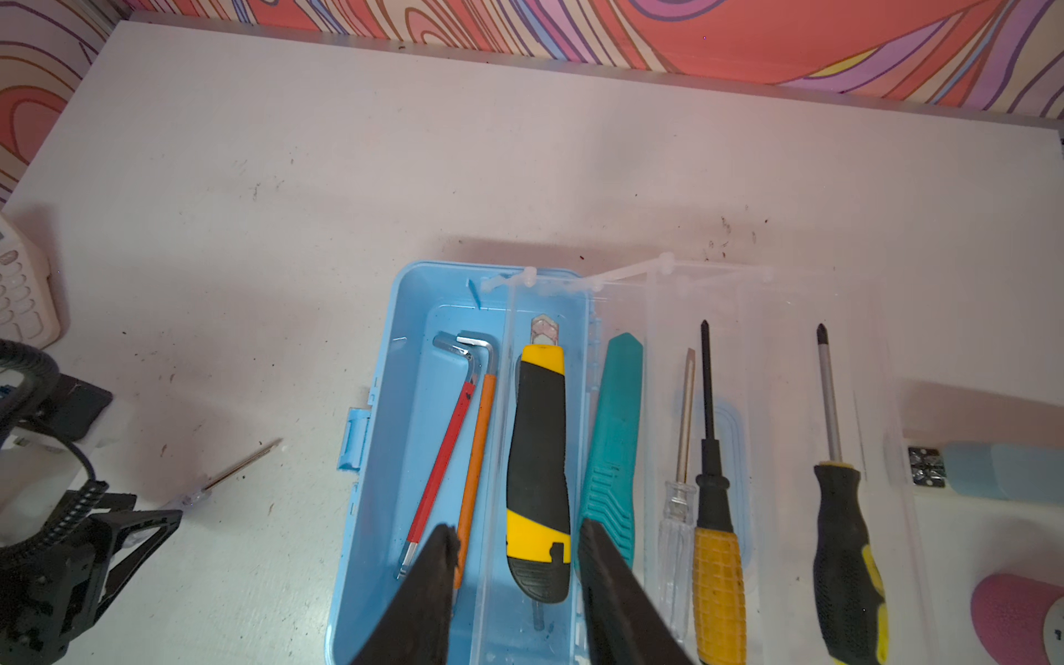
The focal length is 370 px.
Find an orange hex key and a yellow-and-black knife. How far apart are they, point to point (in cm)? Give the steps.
Orange hex key: pixel (475, 455), depth ≈ 31.3 cm
Yellow-and-black knife: pixel (538, 430), depth ≈ 23.6 cm
Offset across the image ≈ 6.1 cm
Depth offset = 31.3 - 23.6 = 7.7 cm
Straight-line distance = √(offset across the image² + depth offset²) = √(6.1² + 7.7²) = 9.8 cm
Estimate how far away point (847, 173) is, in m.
0.370
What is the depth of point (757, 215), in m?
0.364
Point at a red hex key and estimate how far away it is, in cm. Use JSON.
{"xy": [441, 461], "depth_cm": 31.5}
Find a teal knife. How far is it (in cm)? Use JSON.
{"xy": [613, 425], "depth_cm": 23.7}
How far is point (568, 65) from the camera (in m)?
0.445
